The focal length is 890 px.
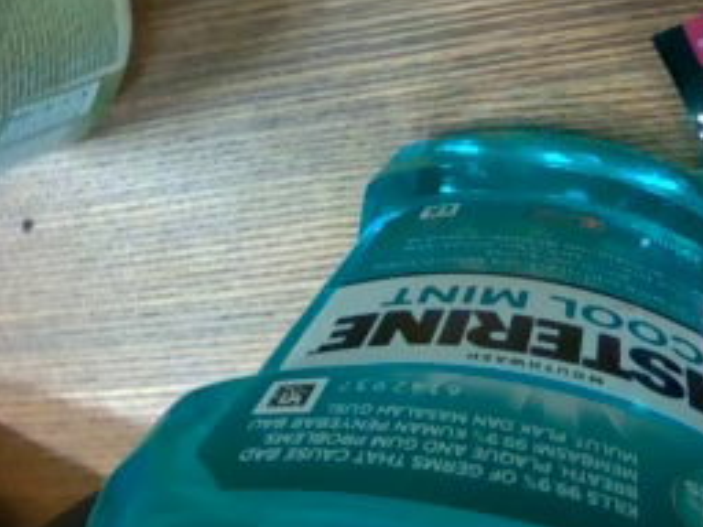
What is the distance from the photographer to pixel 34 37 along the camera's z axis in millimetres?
163

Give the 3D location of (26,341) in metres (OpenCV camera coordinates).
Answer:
(-0.079, 0.019, 0.242)

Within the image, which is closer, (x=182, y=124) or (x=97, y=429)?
(x=182, y=124)

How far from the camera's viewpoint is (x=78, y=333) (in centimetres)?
23.6

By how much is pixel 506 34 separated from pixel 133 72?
0.275ft

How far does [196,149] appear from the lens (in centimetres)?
20.7

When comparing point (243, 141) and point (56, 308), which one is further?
point (56, 308)

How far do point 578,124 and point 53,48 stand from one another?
0.100 metres

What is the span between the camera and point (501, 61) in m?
0.179

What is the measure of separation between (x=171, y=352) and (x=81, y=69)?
0.078 metres

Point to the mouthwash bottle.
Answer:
(523, 418)

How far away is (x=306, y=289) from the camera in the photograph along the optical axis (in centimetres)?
21.2

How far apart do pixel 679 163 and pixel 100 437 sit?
162 millimetres

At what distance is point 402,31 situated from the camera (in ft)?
0.600

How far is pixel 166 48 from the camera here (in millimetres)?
200

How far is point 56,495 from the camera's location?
0.259 meters

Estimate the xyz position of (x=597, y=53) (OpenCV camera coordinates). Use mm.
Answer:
(49, -42, 172)

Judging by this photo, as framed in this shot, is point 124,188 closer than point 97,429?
Yes
